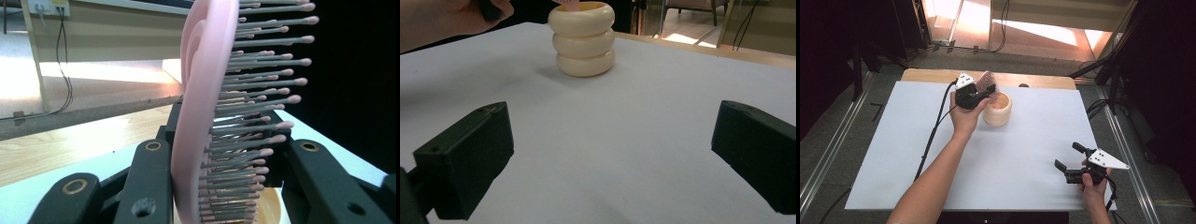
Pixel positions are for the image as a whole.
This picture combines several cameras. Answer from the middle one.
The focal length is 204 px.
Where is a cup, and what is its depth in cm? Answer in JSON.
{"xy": [583, 42], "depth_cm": 29.9}
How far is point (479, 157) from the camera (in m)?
0.07
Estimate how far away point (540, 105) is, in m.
0.28
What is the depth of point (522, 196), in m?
0.17
